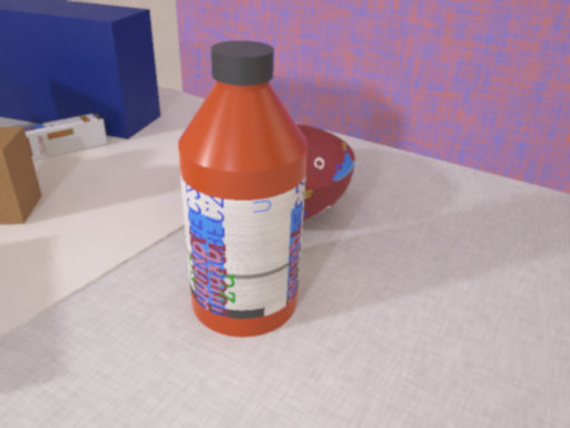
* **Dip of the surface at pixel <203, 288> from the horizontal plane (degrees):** 90 deg
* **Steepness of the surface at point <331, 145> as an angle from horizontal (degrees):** 83 deg
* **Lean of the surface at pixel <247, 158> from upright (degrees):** 34 deg
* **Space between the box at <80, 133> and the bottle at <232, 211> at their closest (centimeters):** 23.2 cm
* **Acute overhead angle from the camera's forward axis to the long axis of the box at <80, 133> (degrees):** 52 deg
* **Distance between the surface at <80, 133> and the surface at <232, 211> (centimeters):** 29.9 cm
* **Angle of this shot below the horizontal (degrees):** 33 deg
